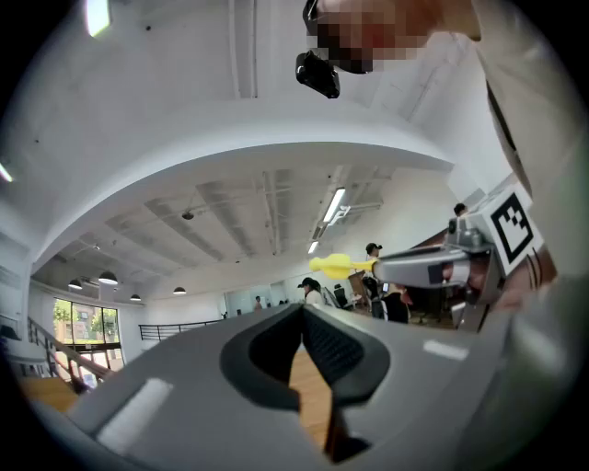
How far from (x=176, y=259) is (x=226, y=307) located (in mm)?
2985

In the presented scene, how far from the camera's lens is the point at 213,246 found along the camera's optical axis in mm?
4850

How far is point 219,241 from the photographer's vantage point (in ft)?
15.14

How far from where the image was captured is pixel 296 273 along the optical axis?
20.984ft

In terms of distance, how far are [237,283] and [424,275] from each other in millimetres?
6742

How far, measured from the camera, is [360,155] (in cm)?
103.6

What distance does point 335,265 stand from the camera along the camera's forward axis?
0.20 meters

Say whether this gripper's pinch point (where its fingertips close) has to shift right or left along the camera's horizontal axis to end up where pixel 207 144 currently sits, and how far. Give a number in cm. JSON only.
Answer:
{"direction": "left", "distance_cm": 61.3}

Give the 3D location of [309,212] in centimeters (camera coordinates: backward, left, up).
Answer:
(-414.7, -32.9, 67.6)

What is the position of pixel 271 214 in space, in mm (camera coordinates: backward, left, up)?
(-3639, 710, 549)

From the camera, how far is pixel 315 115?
2.947ft

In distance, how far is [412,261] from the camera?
12.6 centimetres

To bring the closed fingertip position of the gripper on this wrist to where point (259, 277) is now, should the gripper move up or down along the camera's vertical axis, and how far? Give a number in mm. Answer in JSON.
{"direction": "down", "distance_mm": 1865}

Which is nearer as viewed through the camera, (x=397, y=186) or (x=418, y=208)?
(x=418, y=208)

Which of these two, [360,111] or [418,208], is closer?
[360,111]

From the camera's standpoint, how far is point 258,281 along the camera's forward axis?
604.1 cm

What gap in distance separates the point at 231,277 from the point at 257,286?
1.26m

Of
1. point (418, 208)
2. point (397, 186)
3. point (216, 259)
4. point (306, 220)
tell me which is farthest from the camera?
point (216, 259)

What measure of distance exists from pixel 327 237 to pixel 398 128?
4767 millimetres

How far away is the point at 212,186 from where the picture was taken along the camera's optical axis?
2.52 m

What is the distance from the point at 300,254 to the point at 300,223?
248.7cm

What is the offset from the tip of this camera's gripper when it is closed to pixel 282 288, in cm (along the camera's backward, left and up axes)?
(-613.5, 74.1, -242.1)

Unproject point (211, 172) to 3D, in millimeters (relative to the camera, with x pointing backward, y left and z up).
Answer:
(-806, 590, 426)

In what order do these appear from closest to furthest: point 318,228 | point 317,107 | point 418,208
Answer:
point 317,107
point 418,208
point 318,228

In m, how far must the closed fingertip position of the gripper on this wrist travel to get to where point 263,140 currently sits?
0.98

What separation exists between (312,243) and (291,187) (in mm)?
2742

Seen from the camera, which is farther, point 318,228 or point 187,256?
point 187,256
